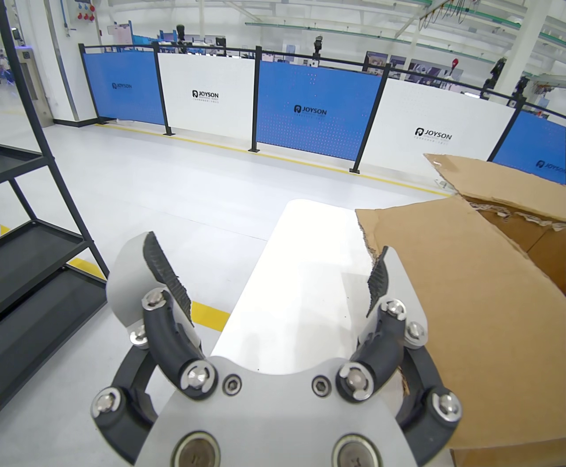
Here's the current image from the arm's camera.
| pixel x=444, y=60 depth value | 343 centimeters |
| less depth (pixel x=159, y=173 vs pixel x=51, y=364) | Pixel x=51, y=364 |
| nearer to lens (pixel x=380, y=82 / pixel x=73, y=93) | Pixel x=380, y=82 |
